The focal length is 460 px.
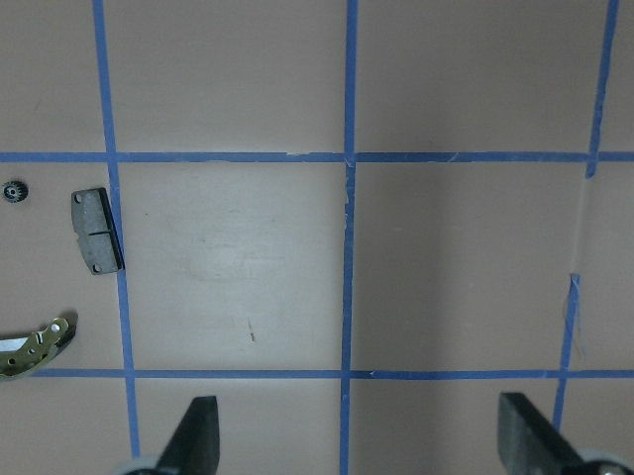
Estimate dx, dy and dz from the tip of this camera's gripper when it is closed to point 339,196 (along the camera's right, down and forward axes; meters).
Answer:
(0.008, -0.101, 0.309)

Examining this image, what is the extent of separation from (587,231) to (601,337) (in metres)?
0.123

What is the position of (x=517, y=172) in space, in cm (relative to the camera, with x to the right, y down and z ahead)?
(19.9, -6.7, 46.3)

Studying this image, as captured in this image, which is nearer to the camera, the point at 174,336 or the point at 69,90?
the point at 69,90

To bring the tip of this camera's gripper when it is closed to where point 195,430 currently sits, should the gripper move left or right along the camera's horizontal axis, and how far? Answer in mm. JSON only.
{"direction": "left", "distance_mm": 45}

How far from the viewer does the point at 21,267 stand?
488mm

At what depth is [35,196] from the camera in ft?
1.549

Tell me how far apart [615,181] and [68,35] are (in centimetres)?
55.8

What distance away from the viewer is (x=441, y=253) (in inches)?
18.95

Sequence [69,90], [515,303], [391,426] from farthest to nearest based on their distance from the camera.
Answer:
[391,426]
[515,303]
[69,90]

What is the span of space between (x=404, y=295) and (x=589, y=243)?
19.9 cm

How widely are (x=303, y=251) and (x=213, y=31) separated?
232 millimetres

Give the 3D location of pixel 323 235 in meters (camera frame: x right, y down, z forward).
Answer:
(0.004, -0.005, 0.478)

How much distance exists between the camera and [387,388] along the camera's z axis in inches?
20.27

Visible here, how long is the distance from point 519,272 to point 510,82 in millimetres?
193

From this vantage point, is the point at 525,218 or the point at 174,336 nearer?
the point at 525,218

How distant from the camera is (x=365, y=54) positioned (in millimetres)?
440

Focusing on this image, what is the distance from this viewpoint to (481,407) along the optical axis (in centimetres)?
51.9

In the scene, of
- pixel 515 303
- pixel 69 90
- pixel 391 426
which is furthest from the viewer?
pixel 391 426

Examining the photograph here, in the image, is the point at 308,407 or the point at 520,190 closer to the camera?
the point at 520,190

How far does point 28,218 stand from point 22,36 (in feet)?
0.586

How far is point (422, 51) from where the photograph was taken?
0.439 meters

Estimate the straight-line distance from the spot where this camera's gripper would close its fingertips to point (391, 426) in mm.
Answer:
403

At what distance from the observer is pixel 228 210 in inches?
18.65

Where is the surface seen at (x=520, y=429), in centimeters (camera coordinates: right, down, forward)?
(5.6, 5.3, 12.8)

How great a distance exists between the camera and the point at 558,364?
0.507 meters

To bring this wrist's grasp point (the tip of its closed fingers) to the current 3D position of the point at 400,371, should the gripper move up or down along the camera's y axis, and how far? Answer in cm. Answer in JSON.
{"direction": "down", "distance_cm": 9.0}
